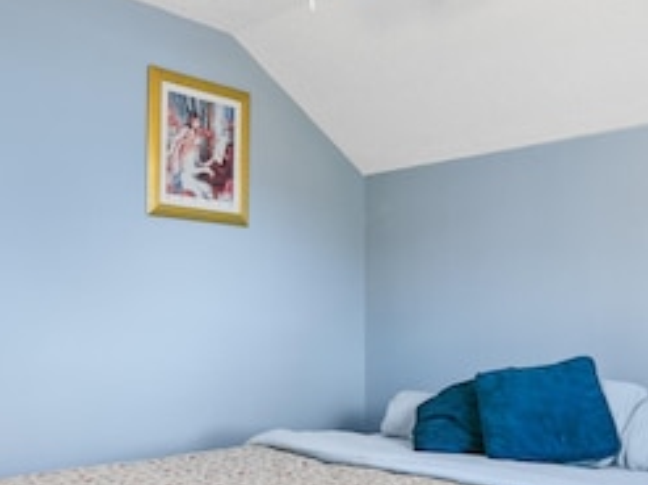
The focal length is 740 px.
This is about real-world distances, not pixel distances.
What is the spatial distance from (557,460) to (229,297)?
1.71 metres

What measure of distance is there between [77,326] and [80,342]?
0.20ft

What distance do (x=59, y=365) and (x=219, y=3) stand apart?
163 centimetres

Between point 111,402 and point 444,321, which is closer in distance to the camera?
point 111,402

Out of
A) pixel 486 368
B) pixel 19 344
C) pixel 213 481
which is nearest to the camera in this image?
pixel 213 481

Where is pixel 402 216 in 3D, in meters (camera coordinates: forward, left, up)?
(3.99, -0.44, 0.12)

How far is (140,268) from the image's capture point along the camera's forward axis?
322cm

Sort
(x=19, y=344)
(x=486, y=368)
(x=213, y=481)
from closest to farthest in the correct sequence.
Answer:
(x=213, y=481) < (x=19, y=344) < (x=486, y=368)

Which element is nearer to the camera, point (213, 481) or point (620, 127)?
point (213, 481)

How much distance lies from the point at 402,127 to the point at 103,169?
4.70 feet

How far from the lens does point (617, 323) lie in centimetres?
302

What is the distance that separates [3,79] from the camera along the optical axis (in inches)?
116

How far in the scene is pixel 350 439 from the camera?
2.91 metres

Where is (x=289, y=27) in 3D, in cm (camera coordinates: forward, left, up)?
(350, 12, 94)

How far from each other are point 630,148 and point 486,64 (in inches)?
28.0

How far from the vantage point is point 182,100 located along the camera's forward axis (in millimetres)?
3431

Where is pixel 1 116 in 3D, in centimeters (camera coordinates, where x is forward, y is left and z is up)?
(292, 113, 43)

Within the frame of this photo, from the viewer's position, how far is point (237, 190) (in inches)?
141

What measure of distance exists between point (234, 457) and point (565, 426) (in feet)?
3.92

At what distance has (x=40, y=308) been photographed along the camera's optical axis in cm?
293

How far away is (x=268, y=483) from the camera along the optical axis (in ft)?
7.29

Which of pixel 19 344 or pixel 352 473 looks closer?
pixel 352 473

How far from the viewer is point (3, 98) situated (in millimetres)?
2937
